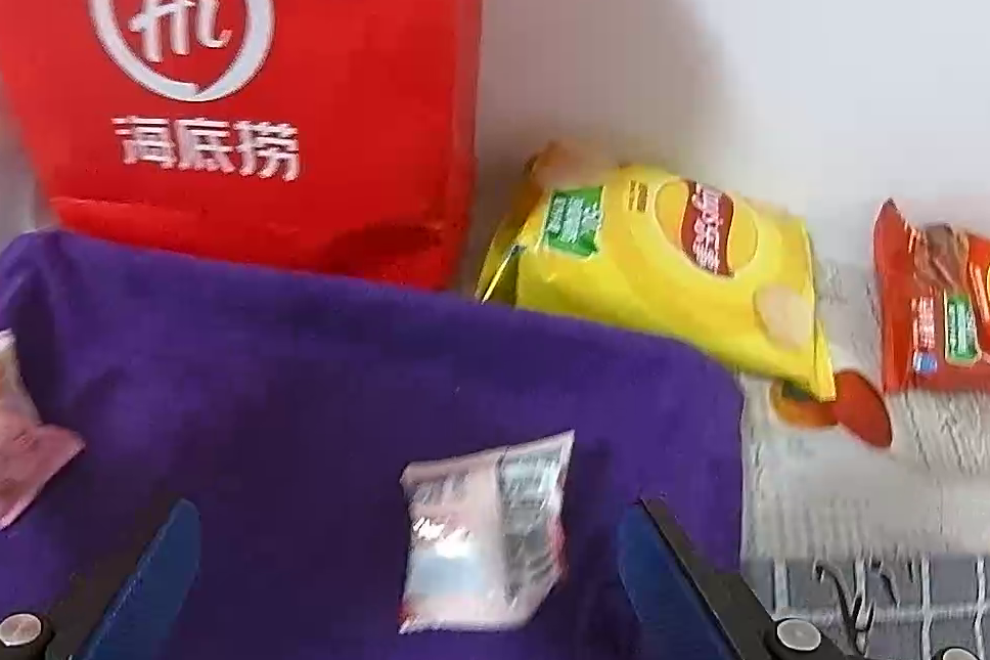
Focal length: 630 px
Tell me the width of the white printed snack packet at 485,515 in the real world. I need it in cm.

5.4

Depth of the white printed snack packet at 485,515 from the viewer, in cm?

21.4

Is it the white circular logo at 178,20 or the deep purple plush cloth at 280,399 that's closer to the camera?

white circular logo

Say the depth of the yellow crisp bag at 632,247. I need it in cm.

28.9

